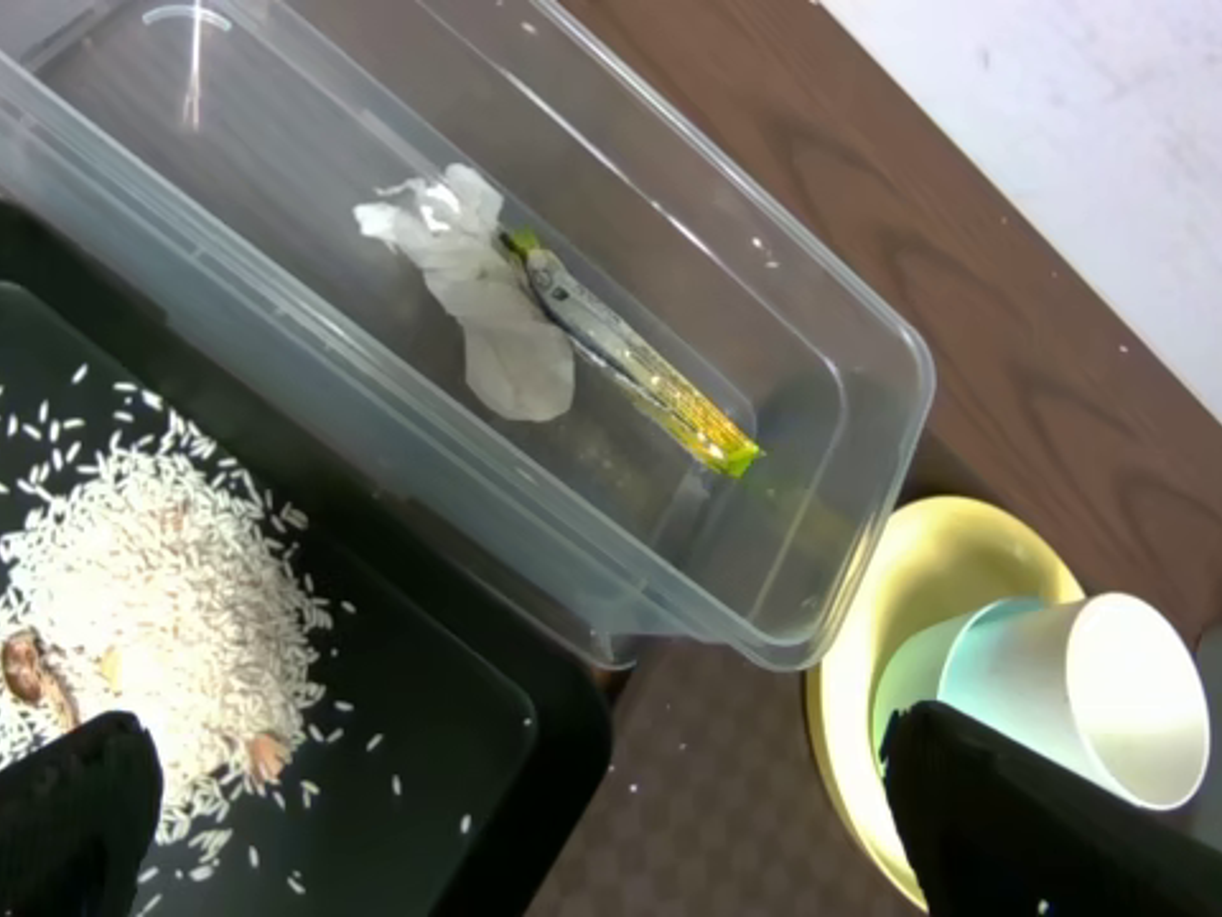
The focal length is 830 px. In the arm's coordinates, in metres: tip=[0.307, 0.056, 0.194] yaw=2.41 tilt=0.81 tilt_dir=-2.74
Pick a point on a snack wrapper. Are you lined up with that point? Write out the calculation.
Snack wrapper: pixel (625, 362)
Spot straight below the gripper: (268, 703)
Offset right in the image ≈ 0.114 m
Offset up in the image ≈ 0.123 m
Image right, in the arm's axes = (cos(yaw), sin(yaw)) = (cos(2.41), sin(2.41)) = (-0.744, 0.668)
Image up, in the arm's axes = (-sin(yaw), cos(yaw)) = (-0.668, -0.744)
Move = offset right × image right + offset up × image up = 0.114 × (-0.744, 0.668) + 0.123 × (-0.668, -0.744) = (-0.167, -0.015) m
New position = tip + move = (0.307, 0.056) + (-0.167, -0.015) = (0.140, 0.041) m
Distance to move = √((-0.167)² + (-0.015)²) = 0.168 m
Lined up (within 0.02 m)? 0.168 ≥ 0.02, so no
